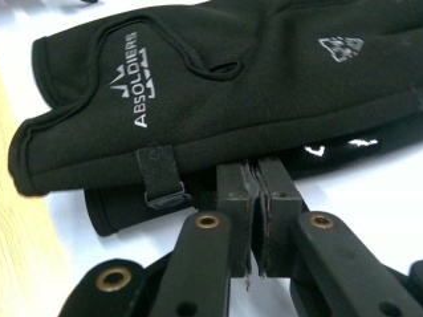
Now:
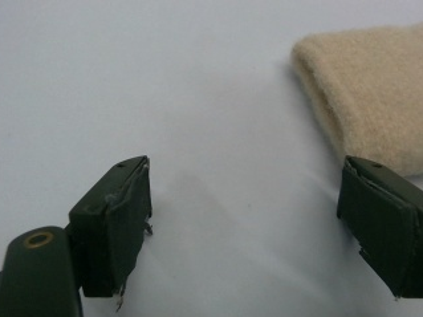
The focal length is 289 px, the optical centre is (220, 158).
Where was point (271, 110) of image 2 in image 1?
out of view
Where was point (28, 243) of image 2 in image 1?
on the gripper
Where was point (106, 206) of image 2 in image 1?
on the gripper
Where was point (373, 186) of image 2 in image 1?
on the gripper
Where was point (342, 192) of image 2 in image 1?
on the gripper
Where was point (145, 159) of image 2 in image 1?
on the gripper
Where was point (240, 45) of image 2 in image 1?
out of view
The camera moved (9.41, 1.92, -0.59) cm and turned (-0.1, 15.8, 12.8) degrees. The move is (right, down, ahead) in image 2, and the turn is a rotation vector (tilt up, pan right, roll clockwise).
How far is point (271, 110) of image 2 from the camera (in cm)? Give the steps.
In image 1: out of view, so can't triangulate
Depth by eye ≈ 13.6 cm
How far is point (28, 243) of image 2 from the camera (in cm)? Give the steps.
In image 1: it moves with the camera, so can't triangulate
Depth by eye ≈ 6.1 cm
